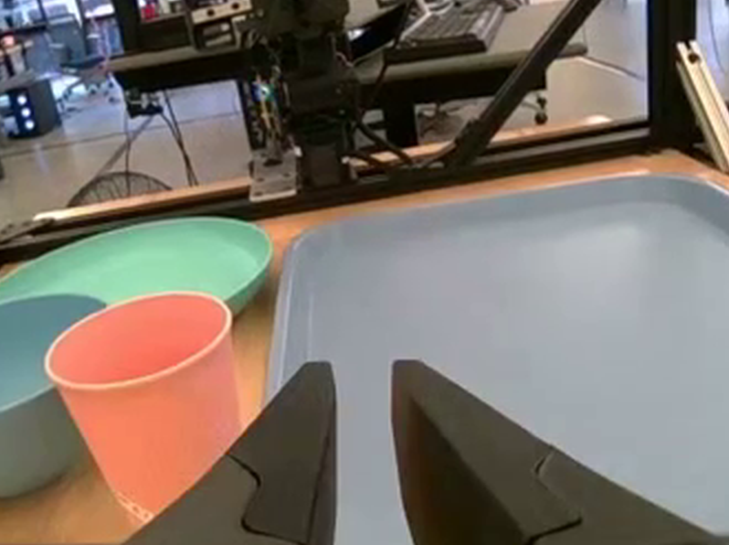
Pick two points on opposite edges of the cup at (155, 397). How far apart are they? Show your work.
Real size ≈ 7.1 cm
Endpoints: (84, 437), (233, 355)
Apparent size = sqrt((233 - 84)^2 + (437 - 355)^2) = 170 px
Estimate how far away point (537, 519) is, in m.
0.061
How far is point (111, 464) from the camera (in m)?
0.304
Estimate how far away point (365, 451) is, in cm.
37.8
